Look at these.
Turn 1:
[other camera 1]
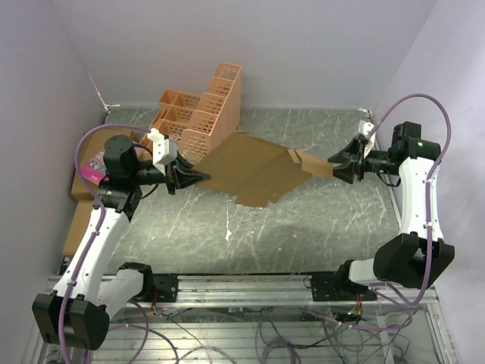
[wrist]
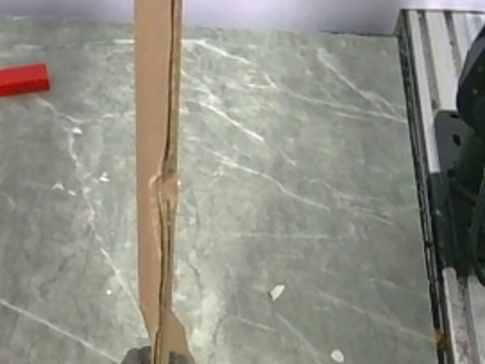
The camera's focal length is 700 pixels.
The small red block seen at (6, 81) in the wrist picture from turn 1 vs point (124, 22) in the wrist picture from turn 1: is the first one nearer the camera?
yes
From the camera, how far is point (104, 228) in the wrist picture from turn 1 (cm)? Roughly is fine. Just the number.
59
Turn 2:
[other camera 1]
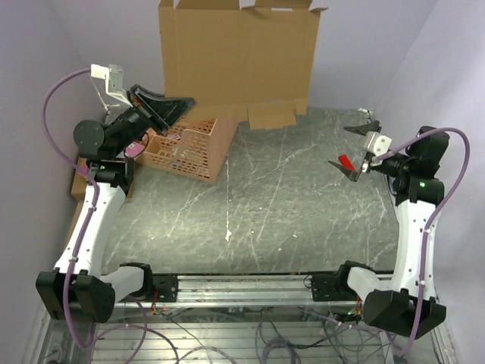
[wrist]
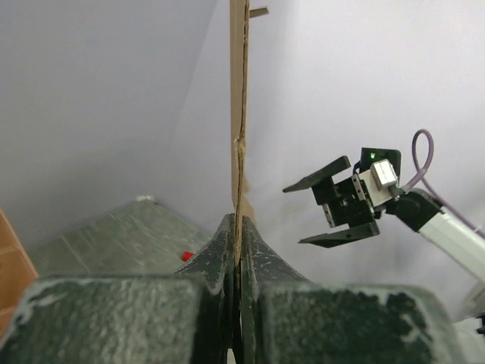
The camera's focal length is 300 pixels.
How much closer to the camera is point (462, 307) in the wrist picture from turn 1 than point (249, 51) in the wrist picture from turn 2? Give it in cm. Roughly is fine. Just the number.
29
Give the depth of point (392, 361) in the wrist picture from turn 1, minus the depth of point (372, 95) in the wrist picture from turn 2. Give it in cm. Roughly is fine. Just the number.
-25
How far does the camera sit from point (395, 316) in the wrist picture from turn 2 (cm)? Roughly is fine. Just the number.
3
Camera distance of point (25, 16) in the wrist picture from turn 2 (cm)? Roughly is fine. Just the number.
46
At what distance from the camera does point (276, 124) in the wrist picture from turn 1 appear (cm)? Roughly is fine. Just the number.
70
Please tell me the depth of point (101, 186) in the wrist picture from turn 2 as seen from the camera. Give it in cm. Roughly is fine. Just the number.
81
